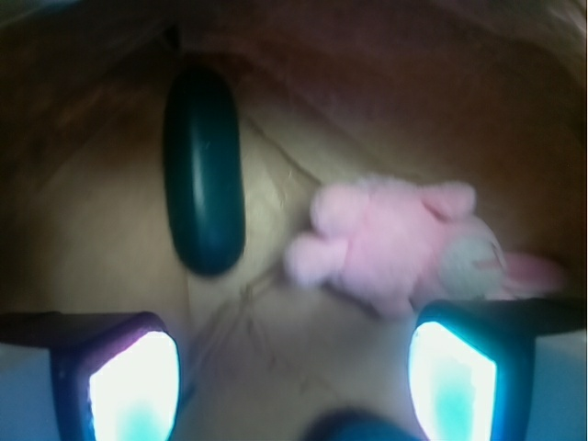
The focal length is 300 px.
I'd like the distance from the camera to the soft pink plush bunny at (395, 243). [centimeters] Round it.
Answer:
9
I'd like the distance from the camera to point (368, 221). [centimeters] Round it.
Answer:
10
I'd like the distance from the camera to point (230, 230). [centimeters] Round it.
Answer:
10
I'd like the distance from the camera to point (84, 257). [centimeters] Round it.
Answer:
11
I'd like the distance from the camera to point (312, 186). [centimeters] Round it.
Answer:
12
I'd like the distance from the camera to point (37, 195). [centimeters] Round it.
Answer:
11
